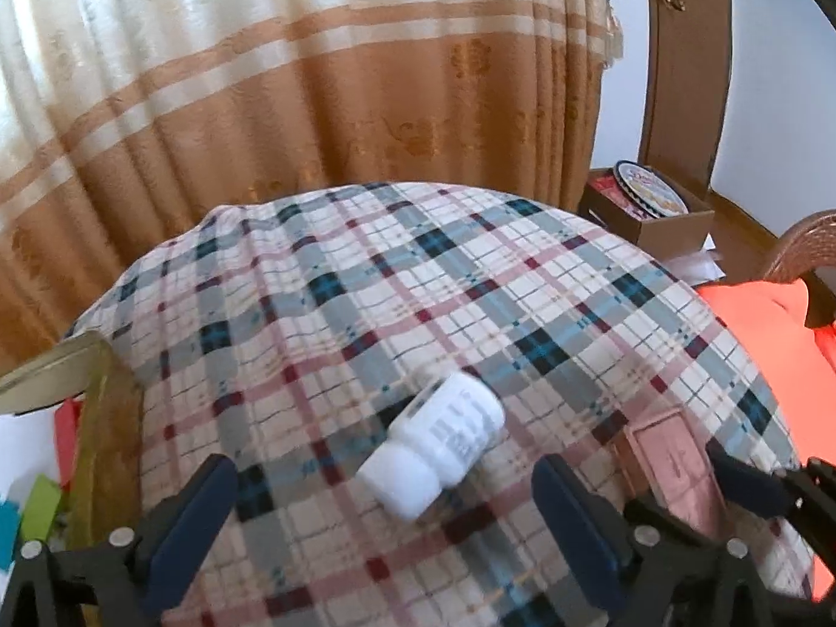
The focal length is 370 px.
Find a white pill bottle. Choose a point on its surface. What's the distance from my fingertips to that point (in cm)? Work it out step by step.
Where the fingertips would meet: at (382, 451), depth ≈ 13.1 cm
White pill bottle: at (439, 436), depth ≈ 13.2 cm
Ahead = object depth − fingertip depth = 13.2 − 13.1 = 0.1 cm
Right of the fingertips ≈ 2.1 cm
Down from the fingertips ≈ -0.5 cm
Straight-line distance = √(ahead² + right² + down²) = √(0.1² + 2.1² + (-0.5)²) = 2.2 cm
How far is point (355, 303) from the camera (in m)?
0.22
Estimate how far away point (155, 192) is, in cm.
39.0
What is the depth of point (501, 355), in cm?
18.3
